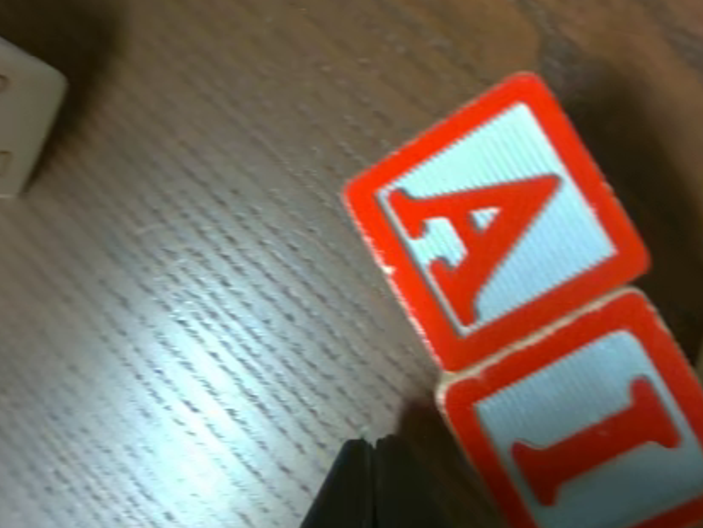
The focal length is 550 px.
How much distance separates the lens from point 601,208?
2.66 inches

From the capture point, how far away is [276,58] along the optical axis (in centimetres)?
10.8

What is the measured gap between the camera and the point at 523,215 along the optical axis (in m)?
0.07

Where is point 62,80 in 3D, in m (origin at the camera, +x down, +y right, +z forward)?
(-0.038, -0.060, 0.117)

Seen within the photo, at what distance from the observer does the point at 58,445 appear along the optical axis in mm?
123

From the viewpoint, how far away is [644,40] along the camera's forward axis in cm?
9.3

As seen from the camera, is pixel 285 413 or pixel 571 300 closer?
pixel 571 300

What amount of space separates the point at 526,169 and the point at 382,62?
0.149ft

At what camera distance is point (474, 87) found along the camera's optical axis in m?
0.10

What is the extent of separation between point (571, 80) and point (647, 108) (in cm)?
1.4

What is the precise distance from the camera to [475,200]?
0.07 m

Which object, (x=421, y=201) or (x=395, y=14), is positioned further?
(x=395, y=14)

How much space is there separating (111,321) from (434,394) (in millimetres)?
70

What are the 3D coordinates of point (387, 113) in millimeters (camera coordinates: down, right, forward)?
(-28, 7, 103)

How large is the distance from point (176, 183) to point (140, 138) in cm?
1.2

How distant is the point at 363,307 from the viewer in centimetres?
10.6

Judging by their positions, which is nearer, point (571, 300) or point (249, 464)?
point (571, 300)

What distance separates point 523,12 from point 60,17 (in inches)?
3.73

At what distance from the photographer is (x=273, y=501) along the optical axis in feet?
0.37

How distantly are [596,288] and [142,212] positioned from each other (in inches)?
3.53

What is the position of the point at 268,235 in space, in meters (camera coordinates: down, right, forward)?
(-0.005, -0.016, 0.110)
